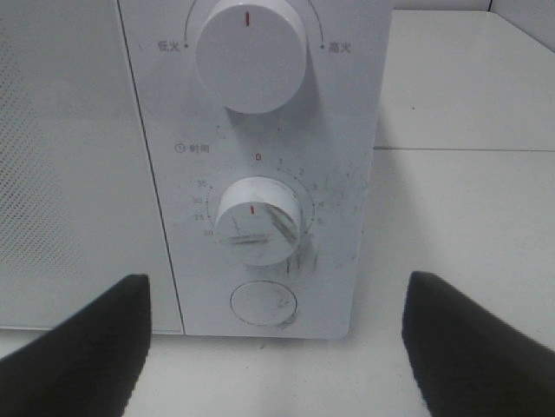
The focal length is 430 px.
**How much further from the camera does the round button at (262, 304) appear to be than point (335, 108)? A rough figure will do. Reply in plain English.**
Along the optical axis, the round button at (262, 304) is offset behind point (335, 108) by 66mm.

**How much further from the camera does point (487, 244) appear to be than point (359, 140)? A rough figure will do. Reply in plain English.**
Along the optical axis, point (487, 244) is offset behind point (359, 140) by 167mm.

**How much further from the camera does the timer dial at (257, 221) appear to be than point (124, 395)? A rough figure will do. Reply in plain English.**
Along the optical axis, the timer dial at (257, 221) is offset behind point (124, 395) by 77mm.

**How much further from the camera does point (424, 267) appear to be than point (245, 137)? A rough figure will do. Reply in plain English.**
Along the optical axis, point (424, 267) is offset behind point (245, 137) by 145mm.

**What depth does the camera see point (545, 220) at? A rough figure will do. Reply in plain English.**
The camera's distance to point (545, 220) comes out to 367mm.

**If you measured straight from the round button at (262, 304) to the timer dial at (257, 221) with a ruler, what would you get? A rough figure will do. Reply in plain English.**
The 3D distance between the round button at (262, 304) and the timer dial at (257, 221) comes to 72mm.

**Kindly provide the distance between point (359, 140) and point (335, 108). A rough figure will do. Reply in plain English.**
A straight line from point (359, 140) to point (335, 108) would be 17mm long.

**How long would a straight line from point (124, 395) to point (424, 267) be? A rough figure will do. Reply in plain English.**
The distance separating point (124, 395) and point (424, 267) is roughly 261mm.

